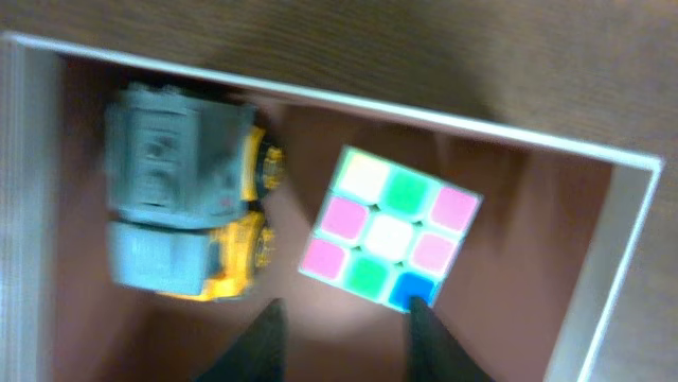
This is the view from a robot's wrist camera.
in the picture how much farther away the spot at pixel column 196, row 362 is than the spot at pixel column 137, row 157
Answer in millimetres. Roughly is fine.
Approximately 93 millimetres
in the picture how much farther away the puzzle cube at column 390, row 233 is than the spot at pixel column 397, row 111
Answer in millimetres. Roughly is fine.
Approximately 37 millimetres
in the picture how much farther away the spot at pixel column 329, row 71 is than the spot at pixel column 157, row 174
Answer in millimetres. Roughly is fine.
Approximately 59 millimetres
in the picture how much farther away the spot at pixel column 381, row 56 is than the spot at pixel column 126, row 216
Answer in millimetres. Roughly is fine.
Approximately 52 millimetres
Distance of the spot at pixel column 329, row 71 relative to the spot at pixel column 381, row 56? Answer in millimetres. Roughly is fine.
Approximately 29 millimetres
